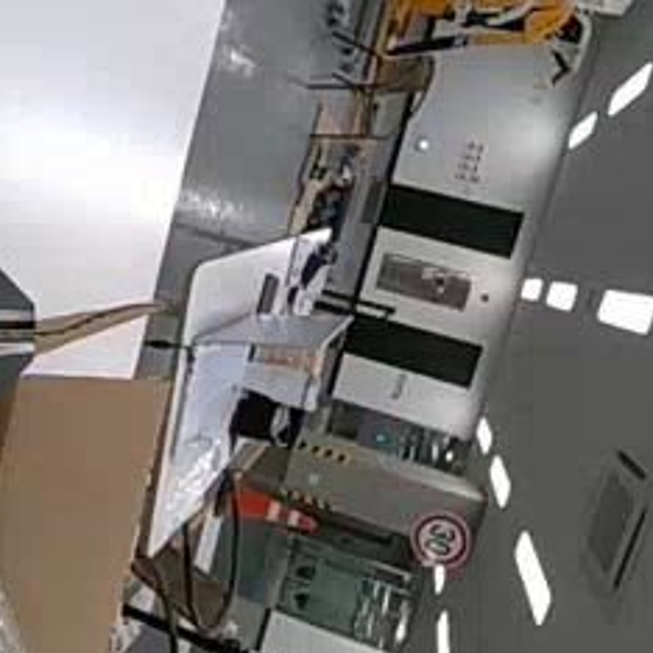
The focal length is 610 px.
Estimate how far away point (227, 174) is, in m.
3.074
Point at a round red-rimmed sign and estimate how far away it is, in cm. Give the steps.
Position in the image: (442, 539)
Endpoints: (411, 539), (470, 539)
Span in the image = 470 - 411 = 59 px
Physical span: about 45.8 cm
Depth = focal length * physical span / span in the image = 610 * 45.8 / 59 = 473.5 cm
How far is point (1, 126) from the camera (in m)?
0.356
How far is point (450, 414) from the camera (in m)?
10.243
